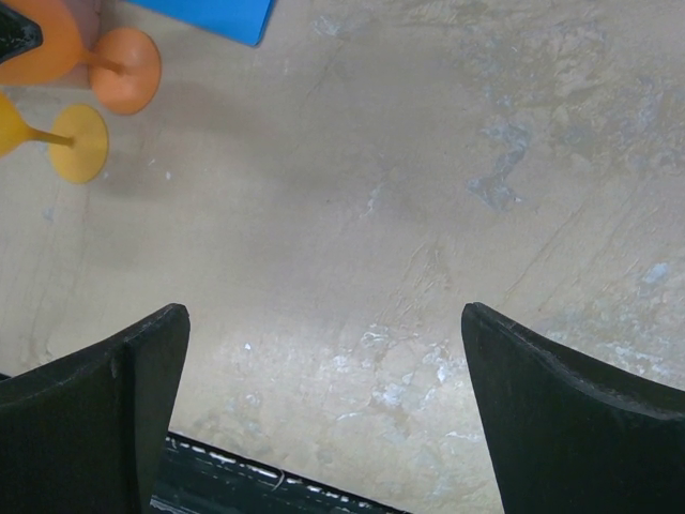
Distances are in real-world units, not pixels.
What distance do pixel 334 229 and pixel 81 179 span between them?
26.0 cm

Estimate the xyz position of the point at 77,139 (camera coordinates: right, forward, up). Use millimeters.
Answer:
(-250, 431, 111)

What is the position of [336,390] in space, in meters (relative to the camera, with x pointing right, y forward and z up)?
(-0.005, 0.364, -0.105)

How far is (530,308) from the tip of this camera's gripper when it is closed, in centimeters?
21.4

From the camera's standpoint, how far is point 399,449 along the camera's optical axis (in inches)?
13.78

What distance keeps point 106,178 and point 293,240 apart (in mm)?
201

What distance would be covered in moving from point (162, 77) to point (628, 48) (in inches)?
13.95

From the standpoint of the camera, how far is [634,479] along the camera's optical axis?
6.7 cm

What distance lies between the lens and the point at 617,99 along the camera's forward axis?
0.295 metres

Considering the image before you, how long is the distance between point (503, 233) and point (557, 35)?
0.131 meters

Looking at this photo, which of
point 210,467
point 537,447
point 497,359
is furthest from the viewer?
point 210,467

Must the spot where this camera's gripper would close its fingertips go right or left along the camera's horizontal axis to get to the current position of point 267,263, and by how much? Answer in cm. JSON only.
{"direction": "left", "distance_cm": 5.6}

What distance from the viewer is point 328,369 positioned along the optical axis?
0.366 m

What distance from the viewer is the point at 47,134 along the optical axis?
1.317ft

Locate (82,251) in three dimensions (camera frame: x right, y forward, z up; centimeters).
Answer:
(-25.2, 44.2, 0.6)

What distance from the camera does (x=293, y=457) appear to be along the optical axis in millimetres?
379

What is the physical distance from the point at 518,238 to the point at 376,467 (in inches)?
7.96

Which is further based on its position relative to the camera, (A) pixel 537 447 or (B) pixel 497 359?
(B) pixel 497 359

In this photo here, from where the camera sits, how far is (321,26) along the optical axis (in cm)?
35.4

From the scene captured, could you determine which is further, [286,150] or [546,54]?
[286,150]

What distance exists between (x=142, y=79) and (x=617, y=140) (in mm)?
373

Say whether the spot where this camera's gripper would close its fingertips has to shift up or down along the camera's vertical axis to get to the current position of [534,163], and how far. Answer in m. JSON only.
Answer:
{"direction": "up", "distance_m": 0.080}

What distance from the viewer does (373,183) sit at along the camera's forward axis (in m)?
0.347

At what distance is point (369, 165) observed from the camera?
348 mm

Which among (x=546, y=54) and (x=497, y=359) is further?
(x=546, y=54)

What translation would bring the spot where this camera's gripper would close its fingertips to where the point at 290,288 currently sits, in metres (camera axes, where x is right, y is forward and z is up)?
(-0.036, 0.223, -0.008)

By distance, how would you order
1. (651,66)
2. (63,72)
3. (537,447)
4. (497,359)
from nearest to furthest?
(537,447)
(497,359)
(651,66)
(63,72)
